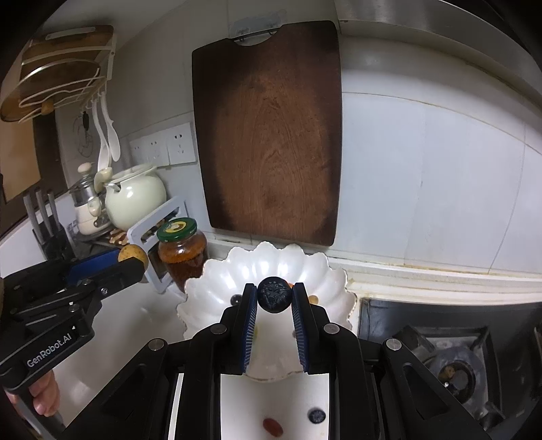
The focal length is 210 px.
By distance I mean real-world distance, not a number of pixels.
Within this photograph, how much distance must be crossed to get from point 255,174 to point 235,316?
298mm

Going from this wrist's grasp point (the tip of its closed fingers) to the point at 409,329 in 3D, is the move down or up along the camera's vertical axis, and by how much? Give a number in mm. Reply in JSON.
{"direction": "down", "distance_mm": 99}

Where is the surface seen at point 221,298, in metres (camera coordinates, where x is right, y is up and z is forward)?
(-0.099, -0.125, 0.374)

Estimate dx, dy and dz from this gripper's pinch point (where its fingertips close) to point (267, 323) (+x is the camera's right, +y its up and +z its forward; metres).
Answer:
(-0.013, -0.117, 0.203)

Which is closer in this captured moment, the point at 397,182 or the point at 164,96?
the point at 397,182

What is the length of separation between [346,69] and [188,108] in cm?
31.0

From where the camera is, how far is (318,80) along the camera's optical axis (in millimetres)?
237

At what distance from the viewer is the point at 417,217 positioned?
0.311 metres

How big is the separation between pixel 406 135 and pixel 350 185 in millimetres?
132

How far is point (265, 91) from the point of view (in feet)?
0.886

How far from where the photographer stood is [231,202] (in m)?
0.398

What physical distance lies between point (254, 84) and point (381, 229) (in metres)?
0.333

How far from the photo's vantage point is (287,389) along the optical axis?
0.231 m

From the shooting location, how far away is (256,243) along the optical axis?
1.549 ft

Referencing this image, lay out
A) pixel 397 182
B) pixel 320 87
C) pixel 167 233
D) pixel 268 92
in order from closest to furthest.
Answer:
pixel 320 87, pixel 268 92, pixel 397 182, pixel 167 233

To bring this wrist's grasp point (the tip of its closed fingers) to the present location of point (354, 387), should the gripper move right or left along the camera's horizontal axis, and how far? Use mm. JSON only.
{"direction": "right", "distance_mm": 22}

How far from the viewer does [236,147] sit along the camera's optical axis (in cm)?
33.7

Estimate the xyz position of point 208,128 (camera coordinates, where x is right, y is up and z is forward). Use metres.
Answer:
(-0.120, 0.191, 0.335)

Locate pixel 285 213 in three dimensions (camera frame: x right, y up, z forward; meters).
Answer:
(0.020, 0.034, 0.367)

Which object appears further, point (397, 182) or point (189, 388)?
point (397, 182)

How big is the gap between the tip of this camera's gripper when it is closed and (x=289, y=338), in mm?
217

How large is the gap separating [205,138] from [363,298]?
1.395 ft

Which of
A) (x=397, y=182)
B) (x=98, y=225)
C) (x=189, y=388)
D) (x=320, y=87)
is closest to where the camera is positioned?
(x=189, y=388)

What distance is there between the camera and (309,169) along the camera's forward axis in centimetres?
31.2

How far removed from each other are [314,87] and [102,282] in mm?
327

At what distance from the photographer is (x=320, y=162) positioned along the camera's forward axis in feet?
0.983

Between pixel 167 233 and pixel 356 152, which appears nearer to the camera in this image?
pixel 356 152
